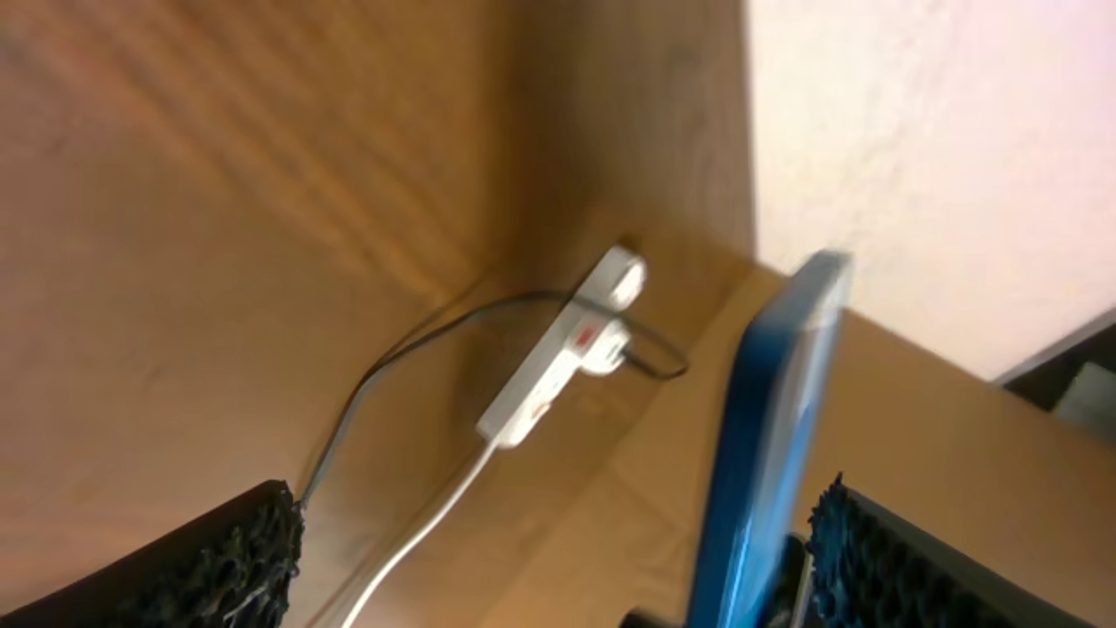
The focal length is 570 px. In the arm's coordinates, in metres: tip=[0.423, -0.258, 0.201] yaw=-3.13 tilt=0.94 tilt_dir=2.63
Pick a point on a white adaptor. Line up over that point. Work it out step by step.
White adaptor: at (583, 342)
Going straight down, the gripper lands at: (74, 101)
Error right in the image ≈ 0.205 m
Error up in the image ≈ -0.285 m
Image right, in the arm's axes = (cos(yaw), sin(yaw)) = (cos(-3.13), sin(-3.13)) = (-1.000, -0.012)
Image up, in the arm's axes = (-sin(yaw), cos(yaw)) = (0.012, -1.000)
Move = error right · image right + error up · image up = 0.205 · (-1.000, -0.012) + (-0.285) · (0.012, -1.000) = (-0.208, 0.283) m
Goal = tip + move = (0.423, -0.258) + (-0.208, 0.283) = (0.215, 0.025) m
Length of the move = √((-0.208)² + 0.283²) = 0.351 m
Lined up already (within 0.02 m)? 0.351 ≥ 0.02, so no
